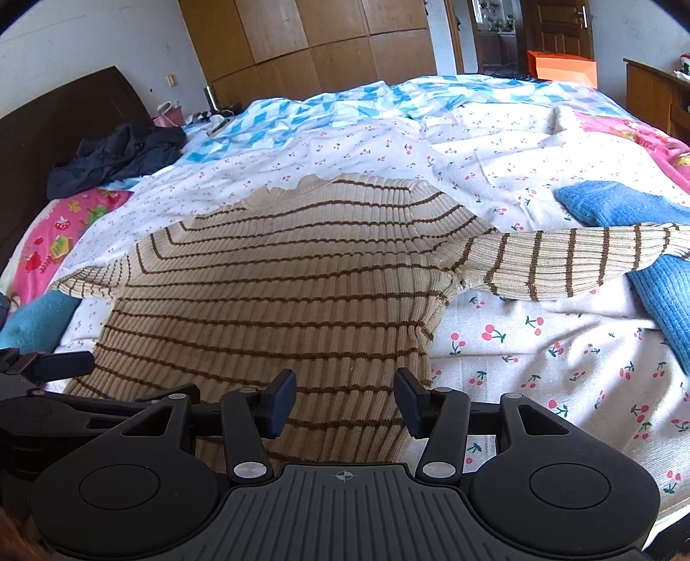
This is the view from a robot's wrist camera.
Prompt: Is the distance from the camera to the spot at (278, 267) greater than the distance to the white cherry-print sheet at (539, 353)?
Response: Yep

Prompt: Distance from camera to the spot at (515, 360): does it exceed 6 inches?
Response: Yep

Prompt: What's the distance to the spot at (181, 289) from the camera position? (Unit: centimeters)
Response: 33.6 centimeters

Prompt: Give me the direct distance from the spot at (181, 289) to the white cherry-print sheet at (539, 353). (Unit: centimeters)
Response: 35.7 centimeters

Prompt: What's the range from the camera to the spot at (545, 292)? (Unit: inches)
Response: 8.0 inches

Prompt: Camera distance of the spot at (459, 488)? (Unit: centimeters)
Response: 5.1 centimeters

